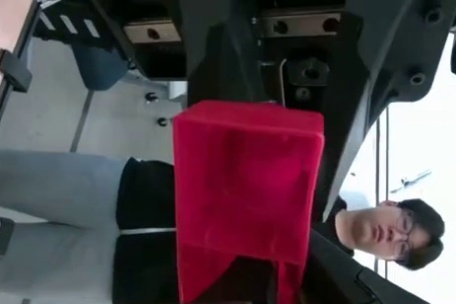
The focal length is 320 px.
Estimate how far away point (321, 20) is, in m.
0.124
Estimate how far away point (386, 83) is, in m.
0.120
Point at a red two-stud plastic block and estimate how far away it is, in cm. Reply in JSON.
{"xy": [247, 144], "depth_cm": 7.0}
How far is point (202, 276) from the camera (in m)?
0.083
